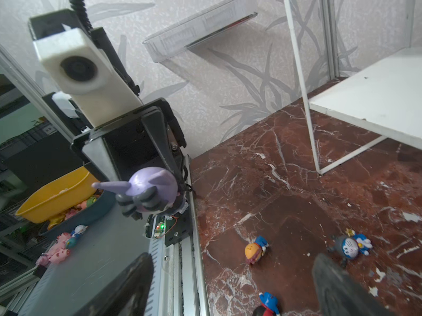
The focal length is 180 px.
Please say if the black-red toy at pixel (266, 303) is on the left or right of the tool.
right
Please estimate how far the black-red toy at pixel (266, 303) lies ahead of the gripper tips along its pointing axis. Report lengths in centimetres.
7.0 cm
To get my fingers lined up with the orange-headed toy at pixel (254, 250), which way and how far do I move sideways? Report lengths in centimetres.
right: 4.2 cm
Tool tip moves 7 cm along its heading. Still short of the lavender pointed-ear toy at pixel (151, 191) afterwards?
no
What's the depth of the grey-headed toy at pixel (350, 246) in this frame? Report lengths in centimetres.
24.7 cm
